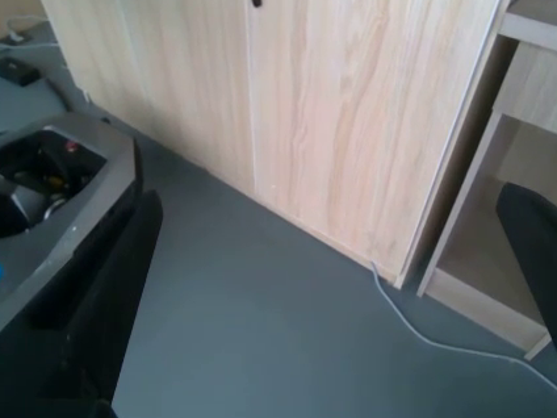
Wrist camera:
What's farther from the viewpoint: the surface at x=65, y=220 or the surface at x=268, y=276? Answer in JSON. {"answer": "surface at x=268, y=276"}
More than 0.3 metres between the camera and the surface at x=406, y=41? Answer in JSON. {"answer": true}
From this vantage point, how far off is the surface at x=384, y=104 (meters)? Answer in JSON. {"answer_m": 0.709}
The surface at x=201, y=333 from the surface at x=384, y=104, distance (meters)? Answer in JSON. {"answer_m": 0.583}
